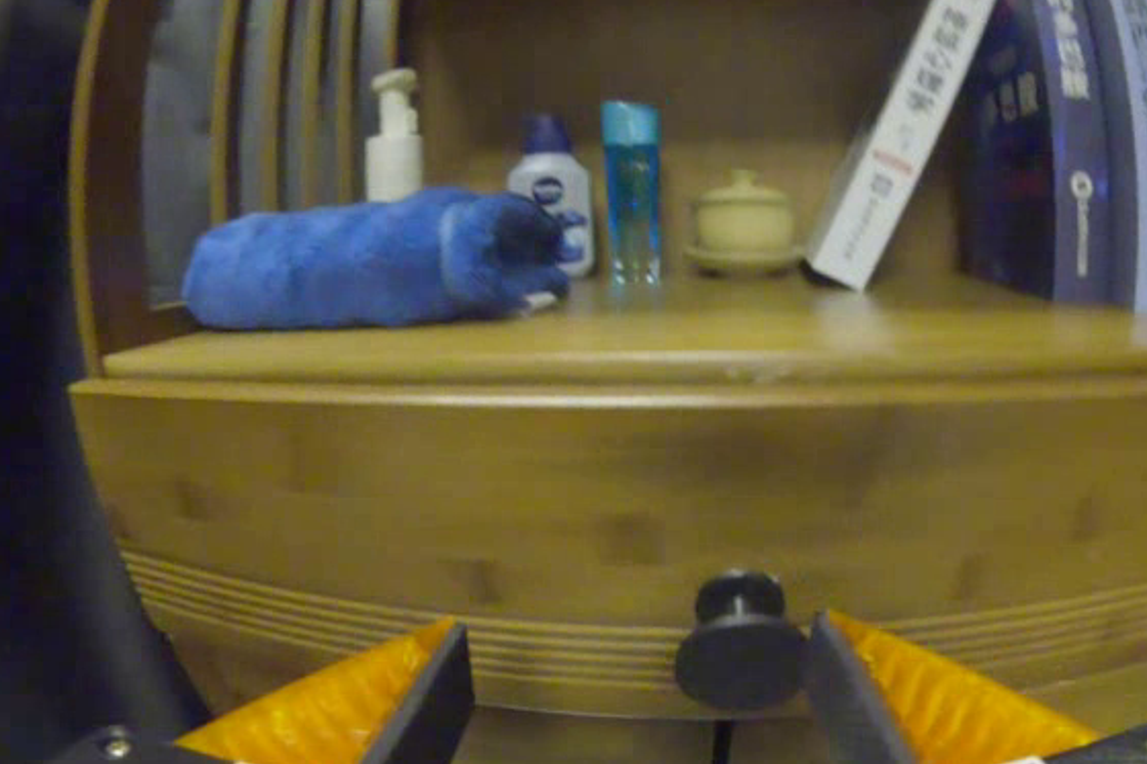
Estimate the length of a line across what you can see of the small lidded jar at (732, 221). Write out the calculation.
True span ≈ 7.1 cm
Opposite edges: (691, 221), (797, 221)
Span in pixels = 797 - 691 = 106 px
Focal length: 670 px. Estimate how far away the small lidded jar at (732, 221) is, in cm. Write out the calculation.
Distance = focal length · true span / span in pixels = 670 · 7.1 / 106 = 44.9 cm
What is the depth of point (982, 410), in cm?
17.7
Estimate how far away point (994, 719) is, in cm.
8.9
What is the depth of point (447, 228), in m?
0.25
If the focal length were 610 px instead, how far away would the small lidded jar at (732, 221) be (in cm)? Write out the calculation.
Distance = focal length · true span / span in pixels = 610 · 7.1 / 106 = 40.9 cm
